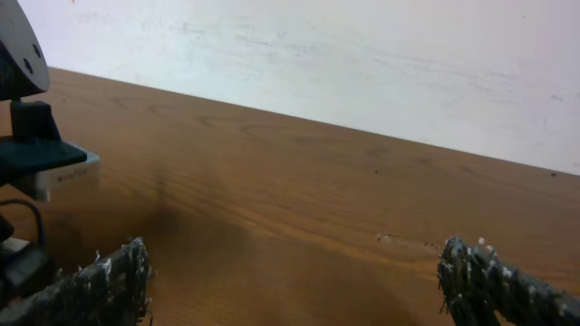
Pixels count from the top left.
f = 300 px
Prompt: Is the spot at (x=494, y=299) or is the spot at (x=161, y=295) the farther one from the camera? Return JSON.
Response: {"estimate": "spot at (x=161, y=295)"}

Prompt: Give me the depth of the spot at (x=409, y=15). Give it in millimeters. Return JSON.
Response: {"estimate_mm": 498}

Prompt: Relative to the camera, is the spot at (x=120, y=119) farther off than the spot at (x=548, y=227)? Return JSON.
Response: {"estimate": true}

